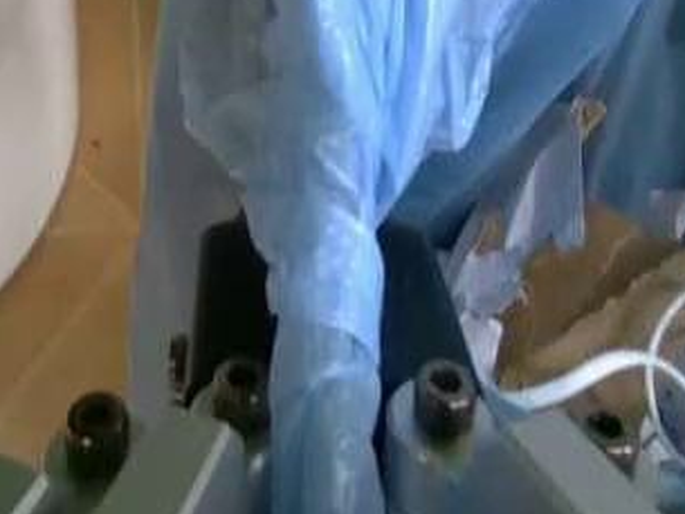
how far is the spot at pixel <201, 369> from the spot at pixel <492, 205> in real life
(Unit: centimeters) Number only.
Answer: 12.5
What's the length of the vector from the spot at pixel <459, 124> to the spot at pixel <430, 450>? (Unit: centimeters) Number only.
Answer: 5.5
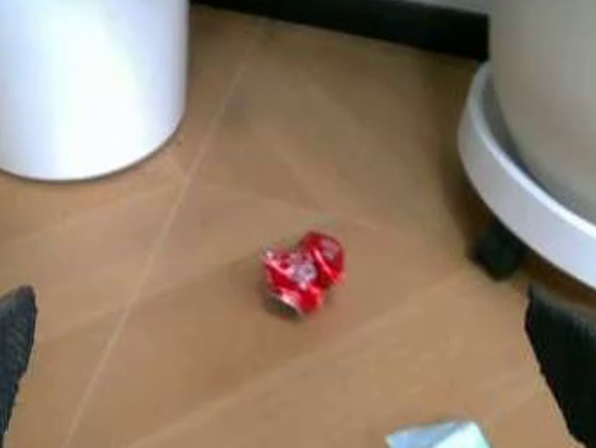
how far is the spot at pixel <210, 94> from the spot at pixel <498, 149> in real life
(Unit: centimeters) Number only.
Answer: 44.8
What's the length of the vector from the spot at pixel <295, 180> to the spot at pixel <448, 436>? (Unit: centimeters) Number only.
Answer: 37.7
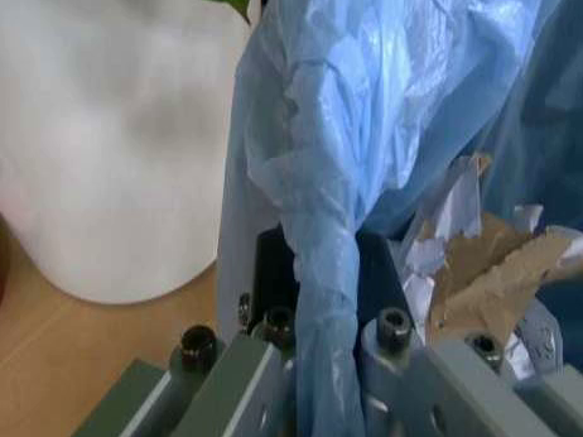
how far is the spot at pixel <533, 109> from the spot at pixel <129, 138> in real life
(Unit: centimeters) Number only.
Answer: 29.9
What's the length of the vector from the spot at pixel <253, 399> to the spot at pixel <525, 80>? (Unit: centimeters) Number only.
Answer: 18.3
